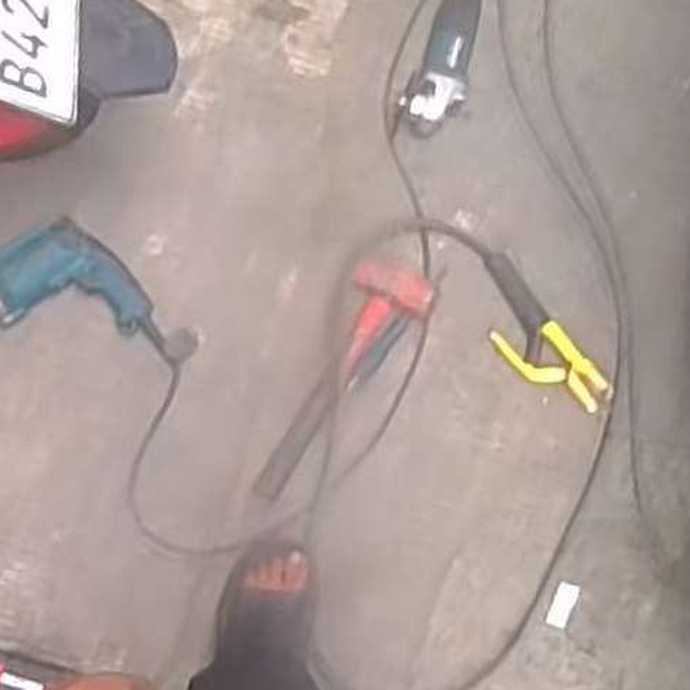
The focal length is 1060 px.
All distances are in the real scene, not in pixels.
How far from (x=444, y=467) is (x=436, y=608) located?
183 millimetres

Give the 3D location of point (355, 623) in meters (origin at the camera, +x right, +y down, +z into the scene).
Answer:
(0.014, 0.351, 1.342)

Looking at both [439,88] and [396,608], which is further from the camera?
[439,88]

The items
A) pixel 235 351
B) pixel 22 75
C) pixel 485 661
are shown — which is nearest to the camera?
pixel 22 75

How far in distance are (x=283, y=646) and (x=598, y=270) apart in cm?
66.6

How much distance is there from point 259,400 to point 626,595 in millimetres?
542

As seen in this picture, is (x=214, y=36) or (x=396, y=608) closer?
(x=396, y=608)

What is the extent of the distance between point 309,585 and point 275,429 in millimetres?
218

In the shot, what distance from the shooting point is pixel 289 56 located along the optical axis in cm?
160.5

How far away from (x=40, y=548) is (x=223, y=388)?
1.045ft

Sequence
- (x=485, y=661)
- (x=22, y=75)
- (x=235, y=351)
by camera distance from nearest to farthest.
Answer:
(x=22, y=75), (x=485, y=661), (x=235, y=351)

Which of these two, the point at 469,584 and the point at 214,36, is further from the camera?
the point at 214,36

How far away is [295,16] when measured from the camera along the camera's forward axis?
163.7 centimetres

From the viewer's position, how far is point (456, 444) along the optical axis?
1.424m

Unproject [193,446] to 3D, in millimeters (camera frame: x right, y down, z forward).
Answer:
(-206, 138, 1442)

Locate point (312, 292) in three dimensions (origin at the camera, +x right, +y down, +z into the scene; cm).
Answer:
(-4.5, -7.4, 149.4)

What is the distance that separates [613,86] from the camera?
159.2 centimetres

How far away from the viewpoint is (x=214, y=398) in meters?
1.457

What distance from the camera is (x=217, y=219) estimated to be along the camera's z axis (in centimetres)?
152.9

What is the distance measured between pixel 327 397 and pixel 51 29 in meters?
0.600

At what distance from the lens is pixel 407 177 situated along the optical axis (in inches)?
60.53

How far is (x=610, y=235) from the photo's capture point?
4.935 feet

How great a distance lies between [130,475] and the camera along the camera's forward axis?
142.8 centimetres
